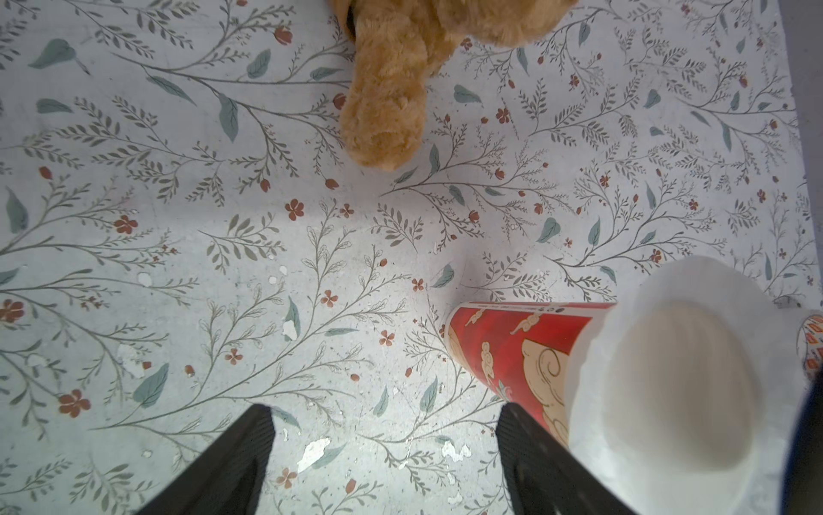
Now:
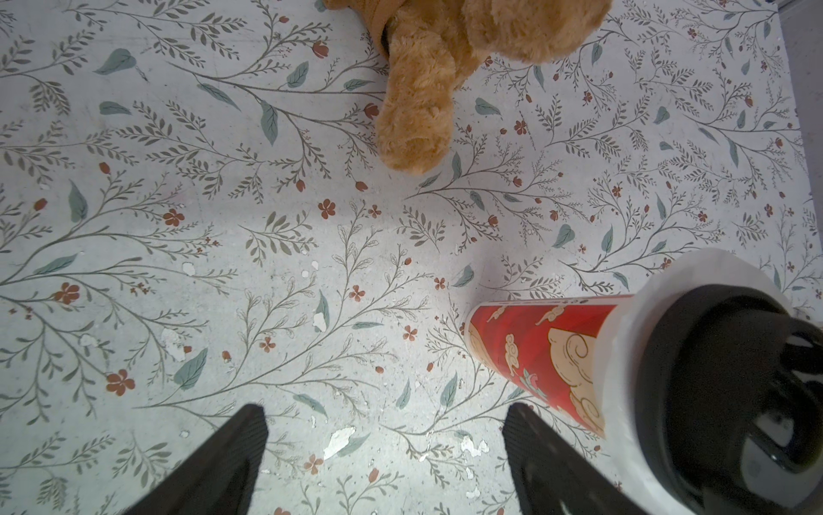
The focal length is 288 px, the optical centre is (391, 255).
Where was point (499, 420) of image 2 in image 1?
[482, 423]
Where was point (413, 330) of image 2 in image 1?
[390, 334]
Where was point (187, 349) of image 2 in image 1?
[146, 365]
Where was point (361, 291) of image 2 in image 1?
[334, 296]
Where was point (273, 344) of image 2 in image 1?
[240, 356]
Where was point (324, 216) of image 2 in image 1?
[292, 218]
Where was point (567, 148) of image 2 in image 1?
[552, 136]
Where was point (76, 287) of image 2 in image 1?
[20, 304]
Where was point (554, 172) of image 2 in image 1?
[539, 162]
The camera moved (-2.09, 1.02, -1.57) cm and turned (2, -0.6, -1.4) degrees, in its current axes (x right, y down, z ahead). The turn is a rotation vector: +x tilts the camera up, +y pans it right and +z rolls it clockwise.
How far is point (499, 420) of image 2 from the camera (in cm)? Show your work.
In image 1: (482, 423)
Lens distortion: small, but non-square pixels can throw off triangulation
Estimated depth ≈ 28.5 cm
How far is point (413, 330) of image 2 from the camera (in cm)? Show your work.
In image 1: (390, 334)
Lens distortion: small
Corrected for the turn = (390, 334) rotated by (-2, 0.6, 1.4) degrees = (391, 345)
Disparity in x = 391 − 413 = -22 px
Pixels from centre = 391 − 391 = 0 px
Depth = (focal length × move right − pixels from centre × move ahead) / disparity = (288 × (-2.09) − 0 × (-1.57)) / (-22) = (-601.92 − 0) / (-22) = -601.92 / (-22) = 27.4 cm
